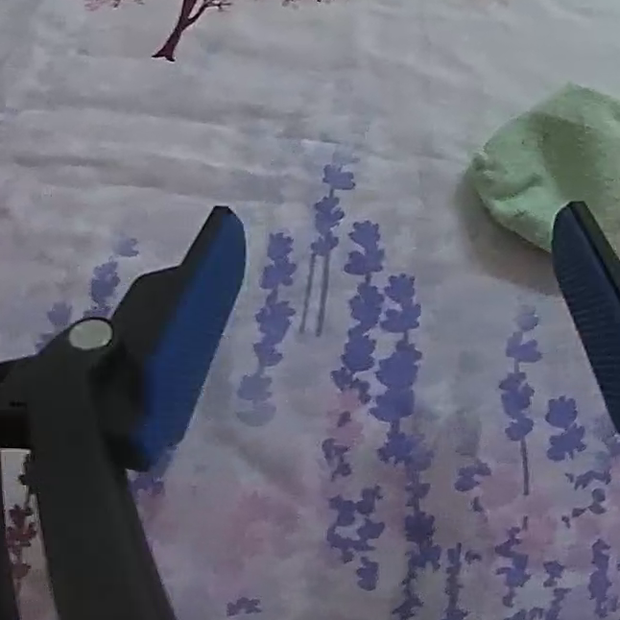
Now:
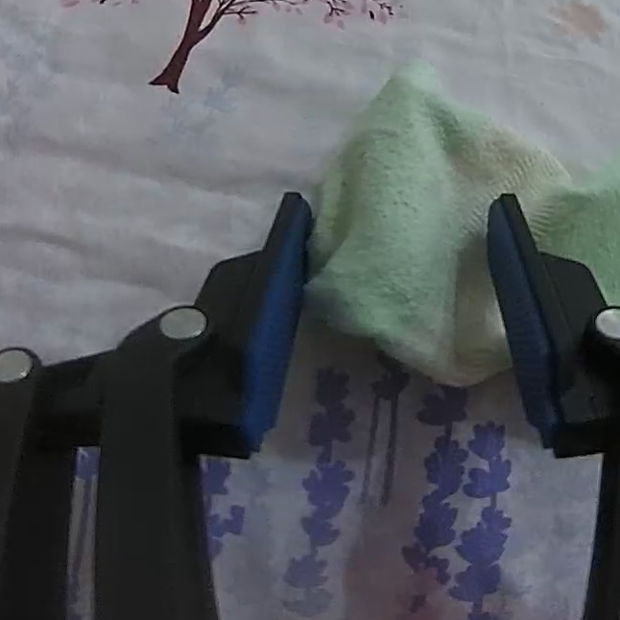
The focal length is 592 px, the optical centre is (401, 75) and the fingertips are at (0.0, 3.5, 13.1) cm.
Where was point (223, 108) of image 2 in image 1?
[207, 67]
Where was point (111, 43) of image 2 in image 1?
[124, 32]
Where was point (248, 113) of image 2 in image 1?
[225, 69]
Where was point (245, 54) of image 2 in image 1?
[223, 31]
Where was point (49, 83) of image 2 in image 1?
[78, 61]
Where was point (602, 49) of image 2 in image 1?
[509, 10]
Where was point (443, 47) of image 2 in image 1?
[375, 17]
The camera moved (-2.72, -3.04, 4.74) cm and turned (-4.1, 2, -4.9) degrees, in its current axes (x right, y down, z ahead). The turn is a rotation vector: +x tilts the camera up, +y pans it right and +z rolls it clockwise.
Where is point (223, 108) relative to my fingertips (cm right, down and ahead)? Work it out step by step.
Same point in image 1: (207, 67)
Lens distortion: small
Without the rotation = (207, 67) rotated by (4.1, -2, 4.9) degrees = (186, 6)
Shift in y = 6 − 108 = -102 px
Pixels from centre = 6 − 75 = -69 px
Depth = (focal length × move down − pixels from centre × move ahead) / shift = (592 × (-3.04) − (-69) × 4.74) / (-102) = (-1799.68 − (-327.06)) / (-102) = -1472.62 / (-102) = 14.4 cm
Right of the camera ≈ -4.5 cm
Down from the camera ≈ 0.8 cm
Offset = (right, down, depth) − fingertips = (-4.5, 0.8, 14.4) − (0.0, 3.5, 13.1) = (-4.5, -2.7, 1.3) cm
Between the fingers? no
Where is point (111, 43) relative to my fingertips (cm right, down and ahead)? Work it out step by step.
Same point in image 1: (124, 32)
Lens distortion: significant, but it mostly cancels in the depth
Without the rotation = (124, 32) rotated by (4.1, -2, 4.9) degrees = (102, -37)
Shift in y = -37 − 43 = -80 px
Pixels from centre = -37 − 75 = -112 px
Depth = (focal length × move down − pixels from centre × move ahead) / shift = (592 × (-3.04) − (-112) × 4.74) / (-80) = (-1799.68 − (-530.88)) / (-80) = -1268.8 / (-80) = 15.9 cm
Right of the camera ≈ -8.5 cm
Down from the camera ≈ -0.9 cm
Offset = (right, down, depth) − fingertips = (-8.5, -0.9, 15.9) − (0.0, 3.5, 13.1) = (-8.5, -4.4, 2.8) cm
Between the fingers? no
